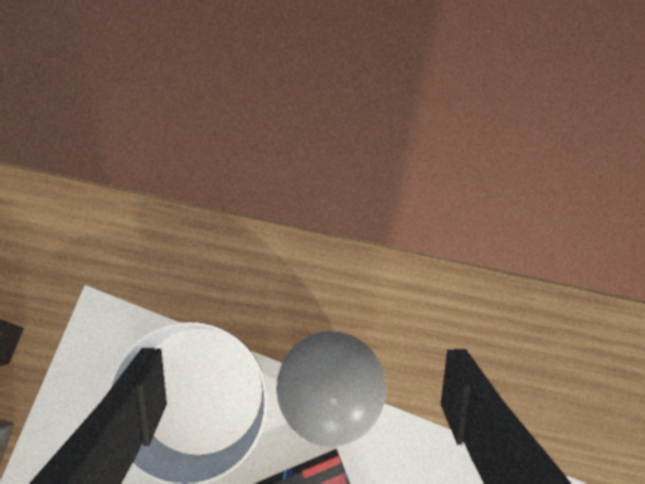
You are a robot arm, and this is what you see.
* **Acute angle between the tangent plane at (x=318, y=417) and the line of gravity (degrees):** 67
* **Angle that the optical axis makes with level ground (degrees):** 86
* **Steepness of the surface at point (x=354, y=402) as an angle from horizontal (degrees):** 21
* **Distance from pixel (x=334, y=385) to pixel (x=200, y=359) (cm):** 9.1
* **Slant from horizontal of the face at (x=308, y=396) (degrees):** 25
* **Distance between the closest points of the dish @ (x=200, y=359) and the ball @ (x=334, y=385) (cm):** 0.5
